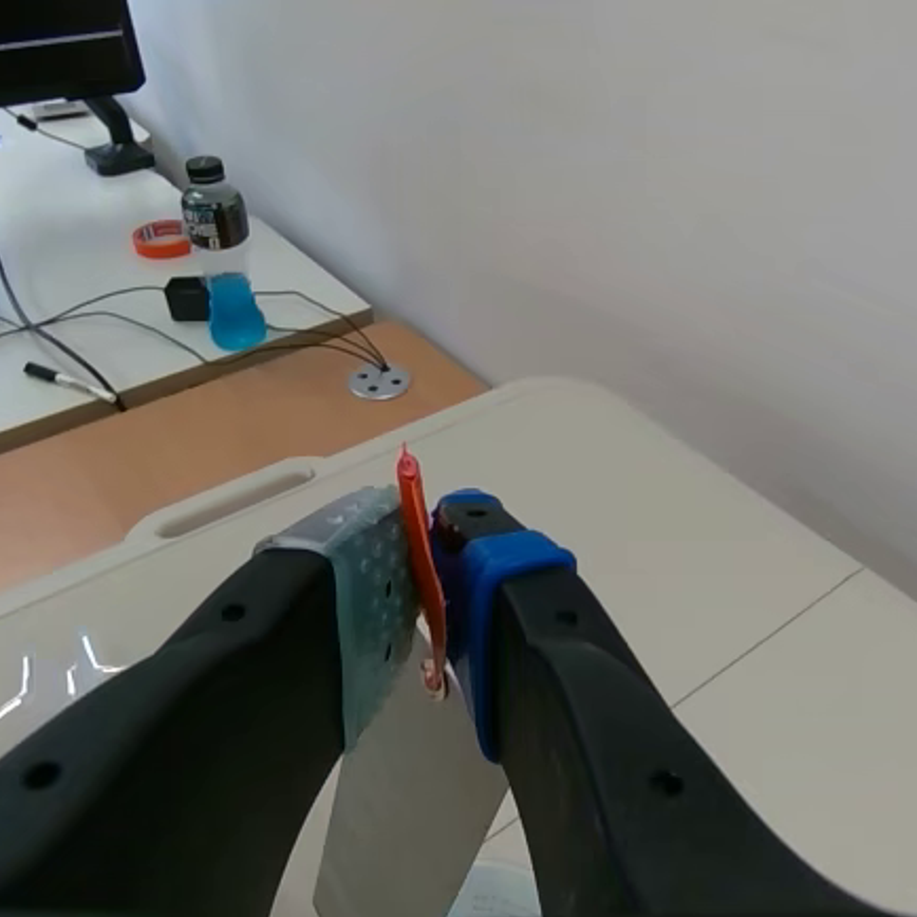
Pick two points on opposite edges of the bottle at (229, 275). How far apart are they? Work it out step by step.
Physical span ≈ 22.6 cm
Opposite edges: (200, 158), (247, 346)
Apparent span = √((247 − 200)² + (346 − 158)²) = 194 px
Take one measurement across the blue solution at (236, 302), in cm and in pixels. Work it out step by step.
Physical span ≈ 9.2 cm
Opposite edges: (235, 273), (239, 349)
Apparent span = √((239 − 235)² + (349 − 273)²) = 76 px
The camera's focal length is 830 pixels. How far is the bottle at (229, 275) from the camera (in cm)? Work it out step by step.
Distance = focal length × physical span ÷ apparent span = 830 × 22.6 ÷ 194 = 96.7 cm
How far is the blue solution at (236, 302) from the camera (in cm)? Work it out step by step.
Distance = focal length × physical span ÷ apparent span = 830 × 9.2 ÷ 76 = 100.5 cm
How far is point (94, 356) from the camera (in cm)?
99.8
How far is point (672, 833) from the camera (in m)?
0.06
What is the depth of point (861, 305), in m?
0.57
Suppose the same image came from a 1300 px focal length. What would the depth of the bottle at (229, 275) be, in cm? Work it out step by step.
Distance = focal length × physical span ÷ apparent span = 1300 × 22.6 ÷ 194 = 151.4 cm
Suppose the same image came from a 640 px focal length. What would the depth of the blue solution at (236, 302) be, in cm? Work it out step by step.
Distance = focal length × physical span ÷ apparent span = 640 × 9.2 ÷ 76 = 77.5 cm
